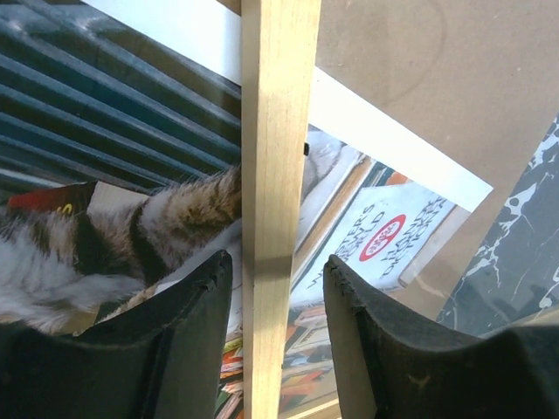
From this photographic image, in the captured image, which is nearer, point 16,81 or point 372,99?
point 16,81

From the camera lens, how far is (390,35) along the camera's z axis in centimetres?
12.0

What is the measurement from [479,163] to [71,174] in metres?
0.167

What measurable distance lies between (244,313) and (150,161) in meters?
0.083

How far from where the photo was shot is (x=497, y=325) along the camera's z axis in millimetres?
310

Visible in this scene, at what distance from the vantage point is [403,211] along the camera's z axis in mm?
173

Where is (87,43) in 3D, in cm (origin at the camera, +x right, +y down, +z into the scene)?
(-4.6, -4.0, 9.0)

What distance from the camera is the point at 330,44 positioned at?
0.374ft

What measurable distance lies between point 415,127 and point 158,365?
12.5 cm

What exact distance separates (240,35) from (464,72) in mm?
88

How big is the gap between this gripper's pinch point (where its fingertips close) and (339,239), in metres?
0.034

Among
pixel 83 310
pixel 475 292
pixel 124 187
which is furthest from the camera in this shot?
pixel 475 292

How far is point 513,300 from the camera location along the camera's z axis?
29.3 cm

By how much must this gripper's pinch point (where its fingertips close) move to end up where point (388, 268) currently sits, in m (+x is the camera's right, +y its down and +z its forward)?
(0.058, 0.012, 0.047)

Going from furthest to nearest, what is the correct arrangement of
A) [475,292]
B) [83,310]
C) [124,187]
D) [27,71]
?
1. [475,292]
2. [83,310]
3. [124,187]
4. [27,71]

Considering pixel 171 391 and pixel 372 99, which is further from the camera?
pixel 372 99

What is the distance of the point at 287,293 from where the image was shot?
0.524ft

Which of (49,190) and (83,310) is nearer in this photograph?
(49,190)

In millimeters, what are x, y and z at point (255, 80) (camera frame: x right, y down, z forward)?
(-7, -35, 104)

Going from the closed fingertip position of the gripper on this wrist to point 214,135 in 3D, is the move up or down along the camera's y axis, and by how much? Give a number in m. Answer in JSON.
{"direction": "up", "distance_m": 0.042}

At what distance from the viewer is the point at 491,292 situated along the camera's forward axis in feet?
0.878

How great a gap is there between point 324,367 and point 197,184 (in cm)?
16.4

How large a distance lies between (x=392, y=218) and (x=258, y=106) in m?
0.094

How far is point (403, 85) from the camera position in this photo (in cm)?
13.3

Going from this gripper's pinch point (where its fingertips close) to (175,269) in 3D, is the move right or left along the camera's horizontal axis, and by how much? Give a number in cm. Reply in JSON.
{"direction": "left", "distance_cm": 3.8}

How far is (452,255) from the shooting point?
21.4cm

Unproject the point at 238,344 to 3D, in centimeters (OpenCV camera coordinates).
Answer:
(-2.1, 6.7, 18.8)
